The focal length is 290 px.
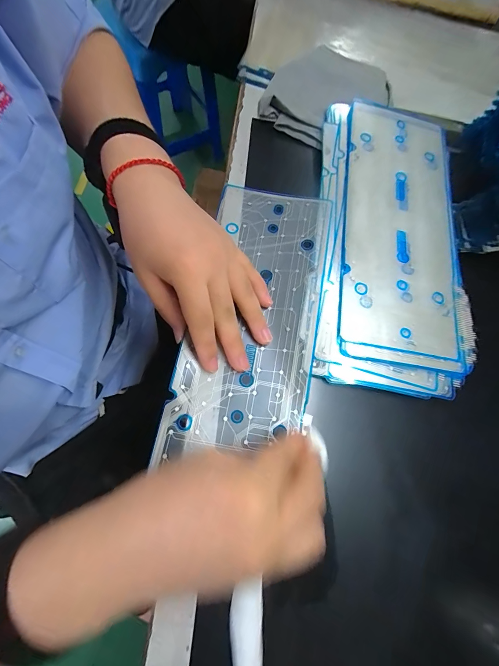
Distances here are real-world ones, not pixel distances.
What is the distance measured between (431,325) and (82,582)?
0.30 meters

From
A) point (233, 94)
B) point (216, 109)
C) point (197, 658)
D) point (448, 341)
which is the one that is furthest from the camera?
point (216, 109)

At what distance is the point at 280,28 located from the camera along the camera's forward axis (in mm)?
381

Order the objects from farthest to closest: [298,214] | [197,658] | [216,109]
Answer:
[216,109], [298,214], [197,658]

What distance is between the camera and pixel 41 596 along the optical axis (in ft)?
0.46

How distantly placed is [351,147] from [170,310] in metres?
0.26

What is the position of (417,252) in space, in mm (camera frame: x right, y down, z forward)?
(161, -77, 281)

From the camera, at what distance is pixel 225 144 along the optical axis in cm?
121.5

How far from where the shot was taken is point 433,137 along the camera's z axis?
0.33 meters

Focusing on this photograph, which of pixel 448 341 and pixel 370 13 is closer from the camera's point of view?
pixel 448 341

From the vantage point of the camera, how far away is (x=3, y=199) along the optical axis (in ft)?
0.64

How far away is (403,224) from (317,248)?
9.2 cm

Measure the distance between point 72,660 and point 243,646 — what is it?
40.48 inches

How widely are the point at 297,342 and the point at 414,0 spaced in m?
0.57

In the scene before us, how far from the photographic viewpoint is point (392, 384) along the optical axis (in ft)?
0.80

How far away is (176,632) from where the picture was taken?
185 mm

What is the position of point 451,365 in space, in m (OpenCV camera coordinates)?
(0.172, 0.028, 0.250)

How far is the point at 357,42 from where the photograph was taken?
0.38 metres

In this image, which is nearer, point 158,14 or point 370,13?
point 370,13

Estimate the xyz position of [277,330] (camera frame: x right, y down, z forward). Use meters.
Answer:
(0.024, -0.002, 0.256)

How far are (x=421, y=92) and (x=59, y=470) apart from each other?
699 mm

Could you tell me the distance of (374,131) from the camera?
32.3 cm
